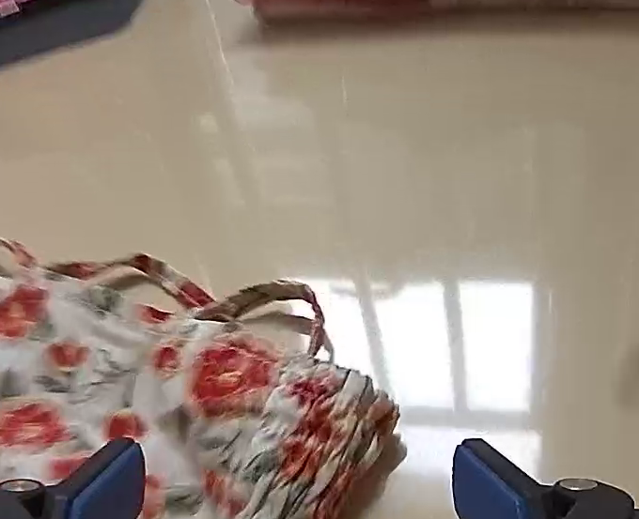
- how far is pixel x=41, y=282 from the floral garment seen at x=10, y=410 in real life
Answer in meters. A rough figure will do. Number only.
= 0.06
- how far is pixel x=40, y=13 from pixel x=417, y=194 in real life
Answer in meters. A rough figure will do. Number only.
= 0.47
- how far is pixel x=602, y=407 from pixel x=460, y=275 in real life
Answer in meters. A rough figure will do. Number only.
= 0.07
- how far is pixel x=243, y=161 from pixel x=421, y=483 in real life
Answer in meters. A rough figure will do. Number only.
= 0.18
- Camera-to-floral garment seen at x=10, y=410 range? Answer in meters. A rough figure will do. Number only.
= 0.22
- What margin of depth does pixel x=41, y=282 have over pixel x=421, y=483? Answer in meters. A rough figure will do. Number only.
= 0.08
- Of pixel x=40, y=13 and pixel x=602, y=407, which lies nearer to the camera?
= pixel x=602, y=407
